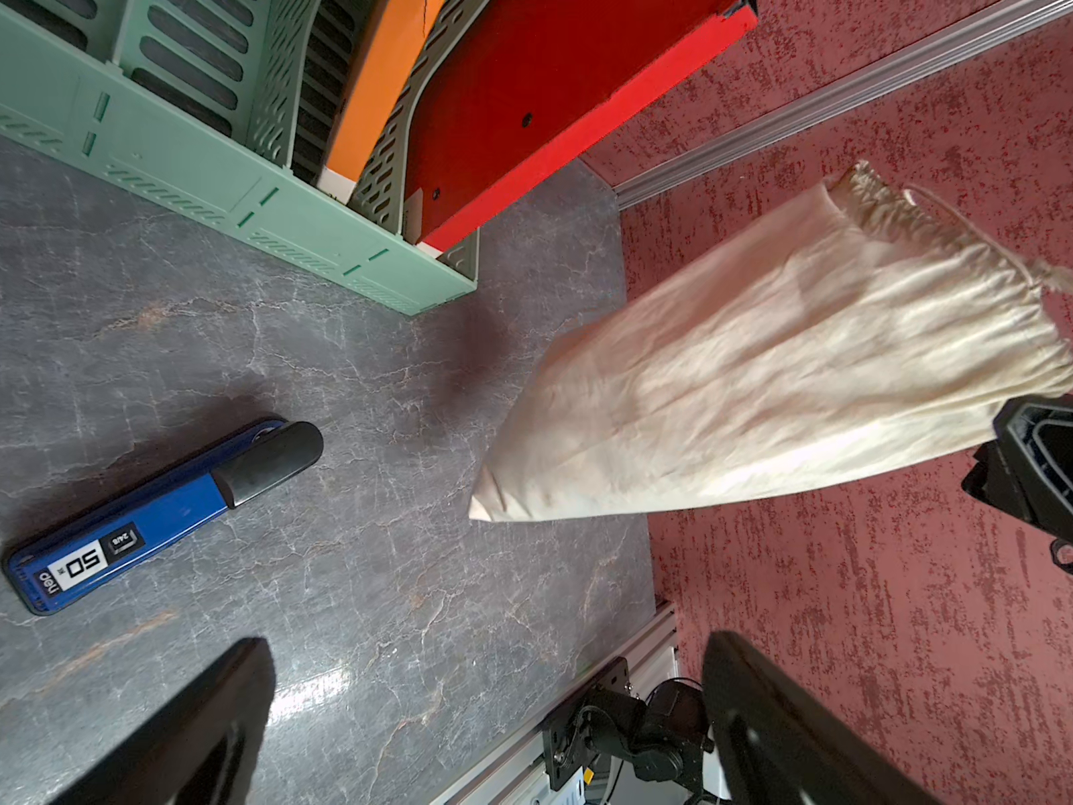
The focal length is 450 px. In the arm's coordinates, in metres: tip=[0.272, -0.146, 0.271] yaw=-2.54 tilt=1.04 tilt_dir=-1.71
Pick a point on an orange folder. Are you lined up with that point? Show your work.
Orange folder: at (396, 31)
Spot straight below the gripper: (151, 563)
Offset right in the picture ~ 0.016 m
Offset up in the picture ~ 0.217 m
Picture right, in the arm's axes = (cos(yaw), sin(yaw)) = (cos(-2.54), sin(-2.54)) = (-0.824, -0.566)
Picture up, in the arm's axes = (-sin(yaw), cos(yaw)) = (0.566, -0.824)
Move = offset right * picture right + offset up * picture up = 0.016 * (-0.824, -0.566) + 0.217 * (0.566, -0.824) = (0.110, -0.188) m
New position = tip + move = (0.272, -0.146) + (0.110, -0.188) = (0.382, -0.334) m
Distance to move = sqrt(0.110**2 + (-0.188)**2) = 0.218 m
Lined up (within 0.02 m)? 0.218 >= 0.02, so no
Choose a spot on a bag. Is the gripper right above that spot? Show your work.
Bag: at (835, 350)
Spot straight below the gripper: (151, 563)
Offset right in the picture ~ 0.197 m
Offset up in the picture ~ 0.099 m
Picture right, in the arm's axes = (cos(yaw), sin(yaw)) = (cos(-2.54), sin(-2.54)) = (-0.824, -0.566)
Picture up, in the arm's axes = (-sin(yaw), cos(yaw)) = (0.566, -0.824)
Move = offset right * picture right + offset up * picture up = 0.197 * (-0.824, -0.566) + 0.099 * (0.566, -0.824) = (-0.106, -0.193) m
New position = tip + move = (0.272, -0.146) + (-0.106, -0.193) = (0.166, -0.339) m
Distance to move = sqrt((-0.106)**2 + (-0.193)**2) = 0.220 m
Lined up (within 0.02 m)? 0.220 >= 0.02, so no
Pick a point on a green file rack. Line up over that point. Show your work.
Green file rack: at (231, 115)
Spot straight below the gripper: (151, 563)
Offset right in the picture ~ 0.008 m
Offset up in the picture ~ 0.286 m
Picture right, in the arm's axes = (cos(yaw), sin(yaw)) = (cos(-2.54), sin(-2.54)) = (-0.824, -0.566)
Picture up, in the arm's axes = (-sin(yaw), cos(yaw)) = (0.566, -0.824)
Move = offset right * picture right + offset up * picture up = 0.008 * (-0.824, -0.566) + 0.286 * (0.566, -0.824) = (0.155, -0.240) m
New position = tip + move = (0.272, -0.146) + (0.155, -0.240) = (0.427, -0.386) m
Distance to move = sqrt(0.155**2 + (-0.240)**2) = 0.286 m
Lined up before the move (within 0.02 m)? 0.286 >= 0.02, so no
